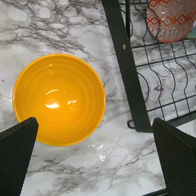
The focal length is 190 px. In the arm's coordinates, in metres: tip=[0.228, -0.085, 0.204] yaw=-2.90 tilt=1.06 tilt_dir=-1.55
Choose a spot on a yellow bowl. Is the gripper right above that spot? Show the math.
Yellow bowl: pixel (58, 99)
Going straight down, the gripper lands at: (62, 124)
Gap right in the image ~ -0.005 m
Gap up in the image ~ 0.039 m
Image right, in the arm's axes = (cos(yaw), sin(yaw)) = (cos(-2.90), sin(-2.90)) = (-0.971, -0.239)
Image up, in the arm's axes = (-sin(yaw), cos(yaw)) = (0.239, -0.971)
Move = gap right * image right + gap up * image up = -0.005 * (-0.971, -0.239) + 0.039 * (0.239, -0.971) = (0.014, -0.037) m
Target = tip + move = (0.228, -0.085) + (0.014, -0.037) = (0.242, -0.122) m
Length of the move = sqrt(0.014**2 + (-0.037)**2) = 0.040 m
Lined up (within 0.02 m)? 0.040 >= 0.02, so no
